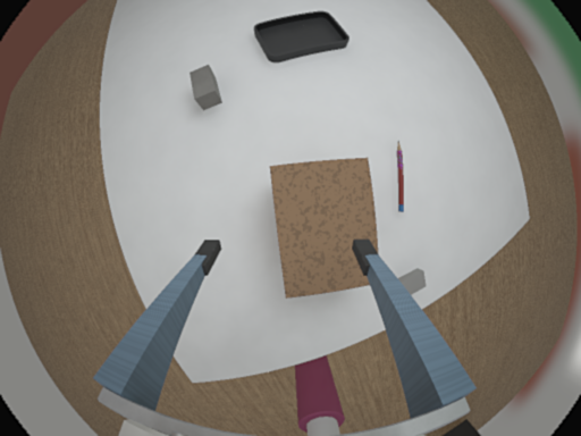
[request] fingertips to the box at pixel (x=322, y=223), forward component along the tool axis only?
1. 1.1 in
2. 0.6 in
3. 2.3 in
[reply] 3.
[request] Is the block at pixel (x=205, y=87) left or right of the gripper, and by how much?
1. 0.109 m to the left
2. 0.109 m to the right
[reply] 1.
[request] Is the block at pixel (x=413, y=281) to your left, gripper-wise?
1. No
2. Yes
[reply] 1.
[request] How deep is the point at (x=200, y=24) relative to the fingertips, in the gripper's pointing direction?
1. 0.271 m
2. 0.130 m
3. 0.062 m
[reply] 1.
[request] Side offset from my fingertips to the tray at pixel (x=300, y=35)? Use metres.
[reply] 0.016 m to the right
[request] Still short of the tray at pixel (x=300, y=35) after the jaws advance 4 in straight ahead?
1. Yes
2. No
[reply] 1.
